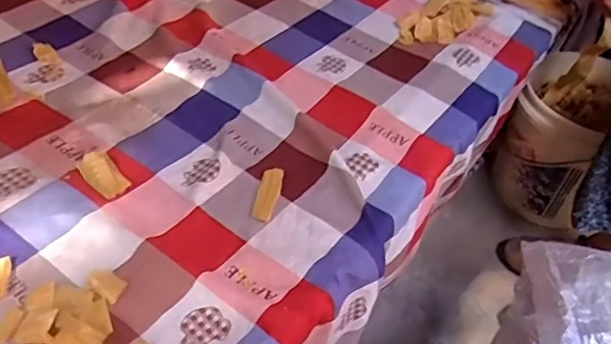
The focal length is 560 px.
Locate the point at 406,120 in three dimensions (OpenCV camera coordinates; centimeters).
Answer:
(13.3, -6.8, 74.0)

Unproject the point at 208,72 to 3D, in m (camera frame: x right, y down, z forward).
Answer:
(-0.135, -0.139, 0.781)

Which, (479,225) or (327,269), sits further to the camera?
(479,225)

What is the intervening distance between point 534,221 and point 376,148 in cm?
54.3

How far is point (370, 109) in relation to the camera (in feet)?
2.480

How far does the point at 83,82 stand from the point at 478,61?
0.563 metres

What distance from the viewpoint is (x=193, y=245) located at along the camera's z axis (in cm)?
58.7

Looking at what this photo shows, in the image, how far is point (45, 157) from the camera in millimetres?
652

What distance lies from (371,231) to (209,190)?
0.619ft

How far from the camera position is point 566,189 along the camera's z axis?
100.4 centimetres

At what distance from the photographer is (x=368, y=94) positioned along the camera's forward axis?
778 millimetres

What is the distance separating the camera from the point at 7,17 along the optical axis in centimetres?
84.2

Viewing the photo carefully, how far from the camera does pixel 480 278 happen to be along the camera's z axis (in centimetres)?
101.8

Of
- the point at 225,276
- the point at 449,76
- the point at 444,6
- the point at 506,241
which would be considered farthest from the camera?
the point at 506,241

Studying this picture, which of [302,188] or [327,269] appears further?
[302,188]

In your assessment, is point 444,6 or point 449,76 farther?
point 444,6

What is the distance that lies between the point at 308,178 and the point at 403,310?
39.9 centimetres

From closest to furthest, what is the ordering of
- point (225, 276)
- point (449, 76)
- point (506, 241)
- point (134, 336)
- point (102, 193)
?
point (134, 336) → point (225, 276) → point (102, 193) → point (449, 76) → point (506, 241)

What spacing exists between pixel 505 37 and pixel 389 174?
0.372 metres

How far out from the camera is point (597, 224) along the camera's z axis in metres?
0.871

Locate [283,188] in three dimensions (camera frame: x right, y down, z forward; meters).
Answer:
(-0.025, 0.019, 0.647)

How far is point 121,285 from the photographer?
540 millimetres

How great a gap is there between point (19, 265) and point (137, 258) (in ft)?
0.375
